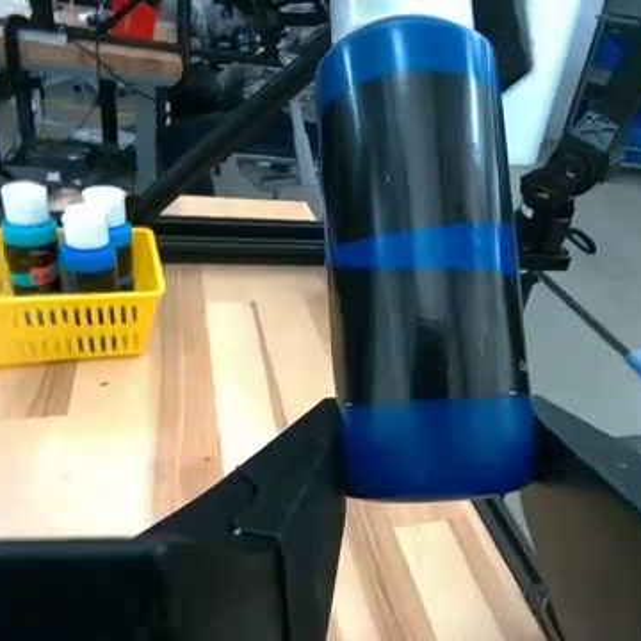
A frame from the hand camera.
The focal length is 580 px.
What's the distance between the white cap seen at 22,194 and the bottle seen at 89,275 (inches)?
~2.8 inches
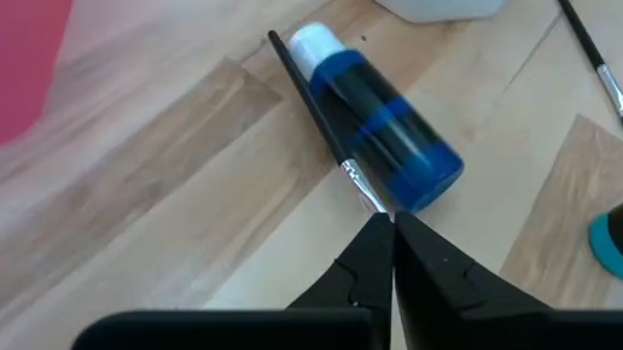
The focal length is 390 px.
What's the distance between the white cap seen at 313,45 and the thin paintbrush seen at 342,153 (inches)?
~2.1 inches
